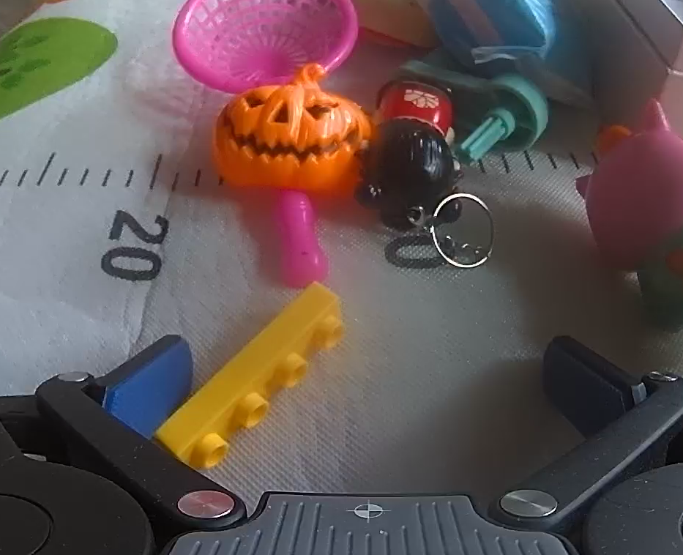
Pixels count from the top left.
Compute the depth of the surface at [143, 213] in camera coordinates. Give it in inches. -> 8in from the camera.
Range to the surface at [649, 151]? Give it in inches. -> Approximately 6in.
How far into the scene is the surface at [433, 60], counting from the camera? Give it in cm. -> Estimated at 23cm.
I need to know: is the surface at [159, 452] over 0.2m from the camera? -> no
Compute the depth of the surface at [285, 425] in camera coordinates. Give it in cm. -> The depth is 15cm.
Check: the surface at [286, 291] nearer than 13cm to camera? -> no
